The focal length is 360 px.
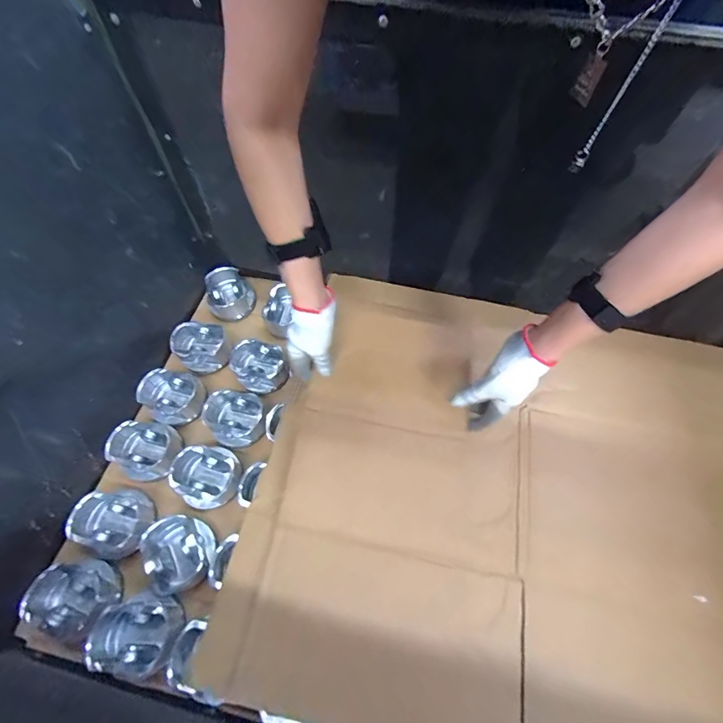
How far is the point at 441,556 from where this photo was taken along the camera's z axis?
48.7cm

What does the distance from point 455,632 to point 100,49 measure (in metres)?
0.837

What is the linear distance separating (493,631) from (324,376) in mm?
395

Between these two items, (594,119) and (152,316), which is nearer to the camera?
(594,119)

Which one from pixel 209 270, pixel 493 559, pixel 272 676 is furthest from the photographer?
pixel 209 270

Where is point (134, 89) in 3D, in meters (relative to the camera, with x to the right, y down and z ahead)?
(-0.313, -0.375, 0.498)

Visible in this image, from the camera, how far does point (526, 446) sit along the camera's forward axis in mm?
558

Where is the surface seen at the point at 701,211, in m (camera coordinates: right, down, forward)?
(0.283, -0.125, 0.300)

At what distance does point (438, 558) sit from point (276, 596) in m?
0.214

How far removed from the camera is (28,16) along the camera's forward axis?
1.177ft

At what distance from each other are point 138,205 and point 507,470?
2.228 ft

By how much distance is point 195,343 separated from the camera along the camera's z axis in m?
0.686

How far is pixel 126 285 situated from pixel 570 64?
0.716 meters

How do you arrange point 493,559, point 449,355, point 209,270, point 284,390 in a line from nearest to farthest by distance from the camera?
1. point 493,559
2. point 449,355
3. point 284,390
4. point 209,270

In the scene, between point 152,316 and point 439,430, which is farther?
point 152,316

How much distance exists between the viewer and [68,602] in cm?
48.2

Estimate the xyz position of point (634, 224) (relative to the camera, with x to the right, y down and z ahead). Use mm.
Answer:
(422, -212, 557)

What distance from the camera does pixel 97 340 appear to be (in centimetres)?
53.0

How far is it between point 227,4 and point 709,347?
90.2cm

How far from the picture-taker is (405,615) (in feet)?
1.498

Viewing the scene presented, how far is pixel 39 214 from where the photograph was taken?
1.391 feet

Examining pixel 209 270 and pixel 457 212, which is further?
pixel 209 270

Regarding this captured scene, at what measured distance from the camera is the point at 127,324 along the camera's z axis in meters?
0.571
